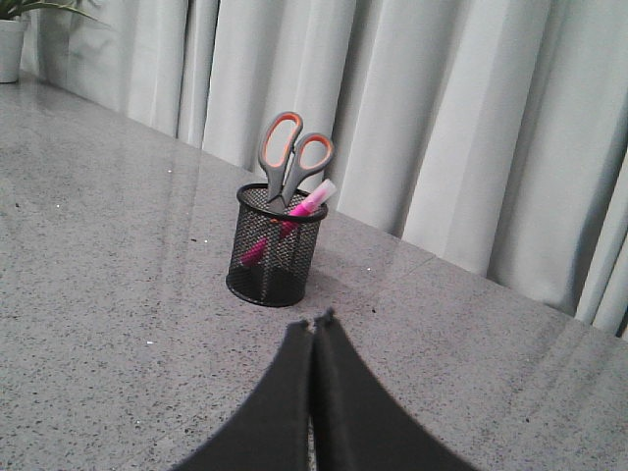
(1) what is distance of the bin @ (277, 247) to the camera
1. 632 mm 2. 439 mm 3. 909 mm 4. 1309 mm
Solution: 2
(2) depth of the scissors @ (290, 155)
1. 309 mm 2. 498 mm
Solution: 2
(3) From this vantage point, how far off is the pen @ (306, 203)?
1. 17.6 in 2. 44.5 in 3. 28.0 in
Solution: 1
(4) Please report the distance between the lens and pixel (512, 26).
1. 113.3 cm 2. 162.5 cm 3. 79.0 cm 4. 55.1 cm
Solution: 4
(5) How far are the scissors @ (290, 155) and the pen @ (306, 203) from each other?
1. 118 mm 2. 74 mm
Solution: 2
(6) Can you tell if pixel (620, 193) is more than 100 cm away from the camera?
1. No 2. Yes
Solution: 1
